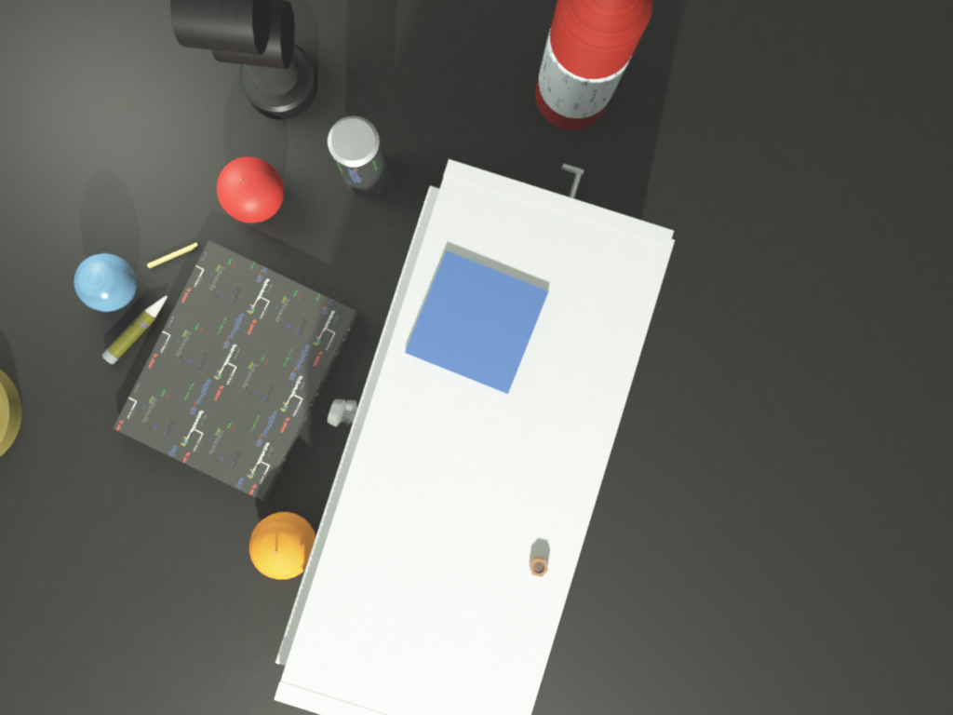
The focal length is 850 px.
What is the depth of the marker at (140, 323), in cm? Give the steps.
True size ~ 10.0 cm
Endpoints: (106, 360), (166, 296)
Apparent size = sqrt((166 - 106)**2 + (360 - 296)**2) = 88 px
Distance = focal length * true size / apparent size = 850 * 10.0 / 88 = 96.6 cm
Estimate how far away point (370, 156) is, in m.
0.873
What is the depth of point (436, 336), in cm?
78.7
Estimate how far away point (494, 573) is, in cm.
77.9
